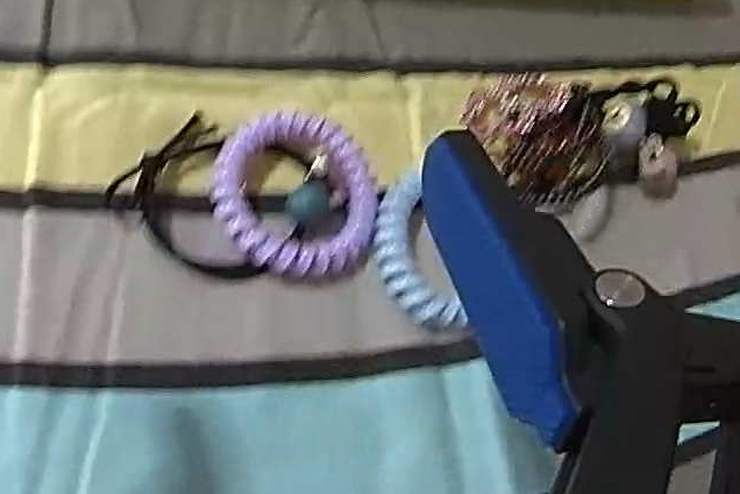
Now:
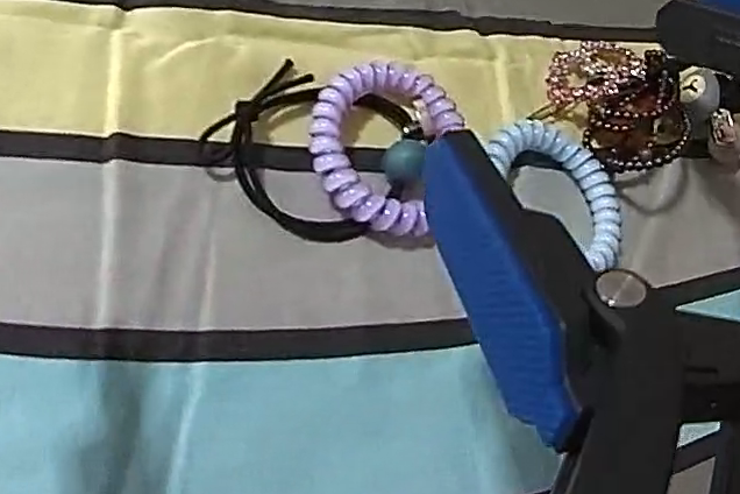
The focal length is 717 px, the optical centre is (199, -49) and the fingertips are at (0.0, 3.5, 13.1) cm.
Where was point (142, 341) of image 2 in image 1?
[55, 372]
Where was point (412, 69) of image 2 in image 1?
[319, 116]
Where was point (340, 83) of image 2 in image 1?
[244, 133]
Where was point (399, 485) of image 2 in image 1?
out of view
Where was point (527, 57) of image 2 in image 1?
[443, 97]
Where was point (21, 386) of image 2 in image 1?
out of view
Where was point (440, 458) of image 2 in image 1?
[341, 481]
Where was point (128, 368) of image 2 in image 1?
[42, 396]
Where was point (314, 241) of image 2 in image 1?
[216, 282]
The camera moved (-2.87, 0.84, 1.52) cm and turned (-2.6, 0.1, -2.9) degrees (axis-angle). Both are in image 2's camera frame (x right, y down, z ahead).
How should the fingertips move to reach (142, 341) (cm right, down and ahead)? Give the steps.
In image 1: (55, 372)
Lens distortion: too large to triangulate
Depth by eye ≈ 14.5 cm
Right of the camera ≈ -1.3 cm
Down from the camera ≈ 8.8 cm
Offset = (right, down, depth) − fingertips = (-1.3, 8.8, 14.5) − (0.0, 3.5, 13.1) = (-1.3, 5.3, 1.4) cm
Is that point where the fingertips would close? no
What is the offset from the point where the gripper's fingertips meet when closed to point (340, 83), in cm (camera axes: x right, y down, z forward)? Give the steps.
In image 1: (244, 133)
Lens distortion: small
With the camera's turn undone = (244, 133) rotated by (2.6, -0.1, 2.9) degrees = (234, 101)
Shift in x = 234 − 340 = -106 px
Pixels from centre = 234 − 199 = 35 px
Depth = (focal length × move right − pixels from centre × move ahead) ÷ shift = (717 × (-2.87) − 35 × 1.52) ÷ (-106) = (-2057.79 − 53.2) ÷ (-106) = -2110.99 ÷ (-106) = 19.9 cm
Right of the camera = (x − centre x) × depth ÷ focal length = (340 − 199) × 19.9 ÷ 717 = 3.9 cm
Down from the camera = (y − centre y) × depth ÷ focal length = (83 − (-49)) × 19.9 ÷ 717 = 3.7 cm
Offset = (right, down, depth) − fingertips = (3.9, 3.7, 19.9) − (0.0, 3.5, 13.1) = (3.9, 0.2, 6.8) cm
Is that point where the fingertips would close? no
